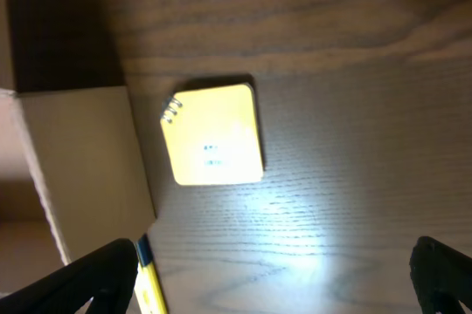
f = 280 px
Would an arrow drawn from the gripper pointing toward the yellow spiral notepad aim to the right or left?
Left
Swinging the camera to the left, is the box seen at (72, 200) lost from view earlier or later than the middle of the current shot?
Later
